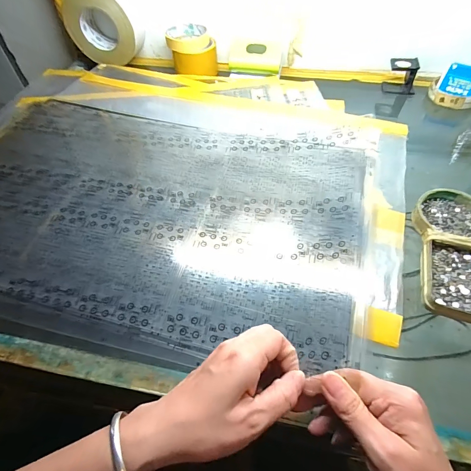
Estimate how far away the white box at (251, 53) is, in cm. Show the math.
Edges: (228, 54), (281, 59)
Real size ≈ 10.3 cm
Size in the image = √((281 − 228)² + (59 − 54)²) = 53 px
Focal length ≈ 310 px
Distance from the camera = focal length × real size / size in the image = 310 × 10.3 / 53 = 60.2 cm
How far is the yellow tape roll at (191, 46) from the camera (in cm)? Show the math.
Edges: (191, 23), (191, 75)
Real size ≈ 10.4 cm
Size in the image = 75 − 23 = 52 px
Distance from the camera = focal length × real size / size in the image = 310 × 10.4 / 52 = 62.0 cm
